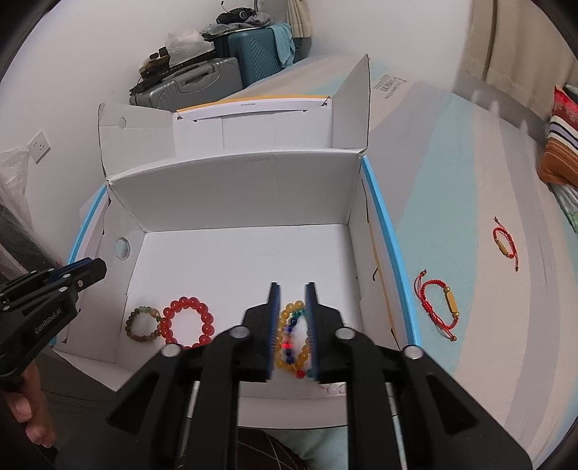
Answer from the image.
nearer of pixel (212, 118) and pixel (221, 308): Pixel (221, 308).
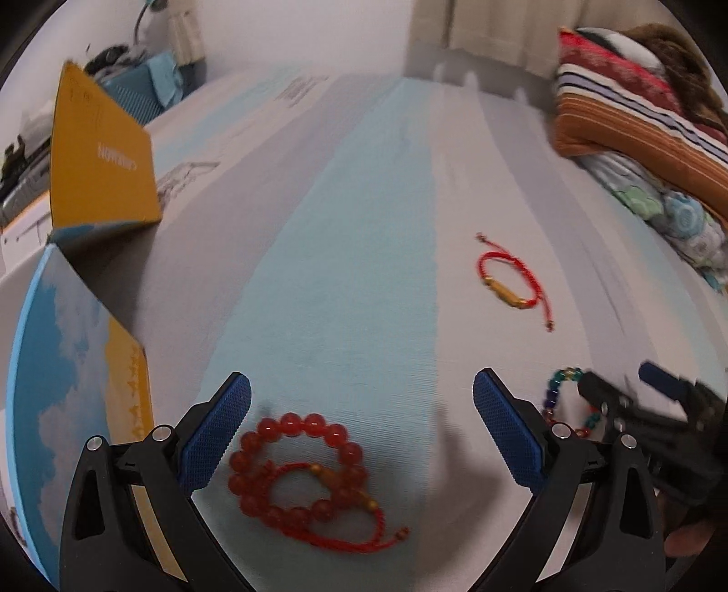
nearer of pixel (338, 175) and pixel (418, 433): Pixel (418, 433).
